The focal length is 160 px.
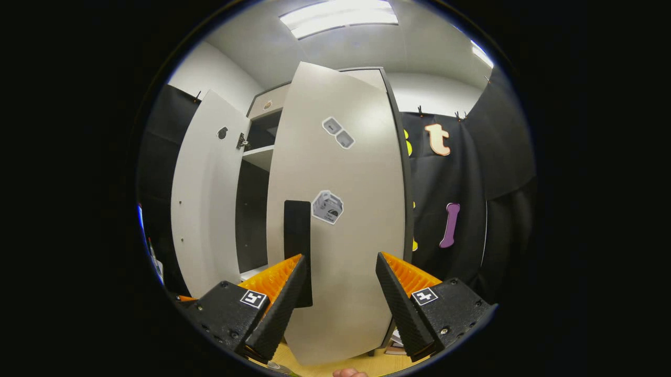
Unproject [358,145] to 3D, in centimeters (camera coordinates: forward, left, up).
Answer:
(31.2, -4.8, 13.3)

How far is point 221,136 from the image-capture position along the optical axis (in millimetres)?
367

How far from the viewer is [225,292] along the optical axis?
2.33 inches

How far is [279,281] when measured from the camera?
3.83 inches

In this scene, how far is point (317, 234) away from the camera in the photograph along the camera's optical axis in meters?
0.298

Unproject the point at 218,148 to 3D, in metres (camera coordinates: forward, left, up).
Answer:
(0.372, 0.380, 0.192)

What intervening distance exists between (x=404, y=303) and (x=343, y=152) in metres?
0.307

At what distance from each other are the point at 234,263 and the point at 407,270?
580mm

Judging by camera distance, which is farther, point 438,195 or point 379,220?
point 438,195

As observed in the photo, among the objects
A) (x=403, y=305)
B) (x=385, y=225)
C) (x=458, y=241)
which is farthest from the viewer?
(x=458, y=241)

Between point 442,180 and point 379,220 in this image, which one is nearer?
point 379,220

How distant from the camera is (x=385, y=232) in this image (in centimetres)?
29.2

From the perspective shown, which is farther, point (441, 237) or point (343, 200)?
point (441, 237)

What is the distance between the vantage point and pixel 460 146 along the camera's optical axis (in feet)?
2.378

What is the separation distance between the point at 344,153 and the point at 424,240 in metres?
0.774

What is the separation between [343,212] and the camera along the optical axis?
300 millimetres

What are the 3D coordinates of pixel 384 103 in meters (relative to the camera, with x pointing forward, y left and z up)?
(0.322, -0.128, 0.293)

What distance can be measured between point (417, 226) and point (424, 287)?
0.822m

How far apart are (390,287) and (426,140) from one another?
1.003 metres

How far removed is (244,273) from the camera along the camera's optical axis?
0.477m

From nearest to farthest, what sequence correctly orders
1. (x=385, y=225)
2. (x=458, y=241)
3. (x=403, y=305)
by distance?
(x=403, y=305), (x=385, y=225), (x=458, y=241)

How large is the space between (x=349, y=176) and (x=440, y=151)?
81.9 cm

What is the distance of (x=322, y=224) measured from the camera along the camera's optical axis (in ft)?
0.983
